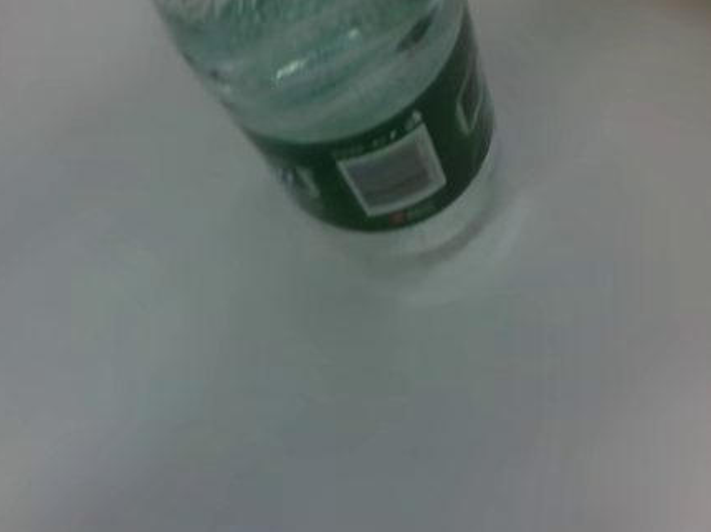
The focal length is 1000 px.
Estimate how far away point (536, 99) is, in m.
0.288
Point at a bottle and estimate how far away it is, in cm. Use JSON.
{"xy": [313, 5], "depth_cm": 17.9}
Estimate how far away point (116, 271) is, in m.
0.310
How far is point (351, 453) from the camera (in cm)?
26.9
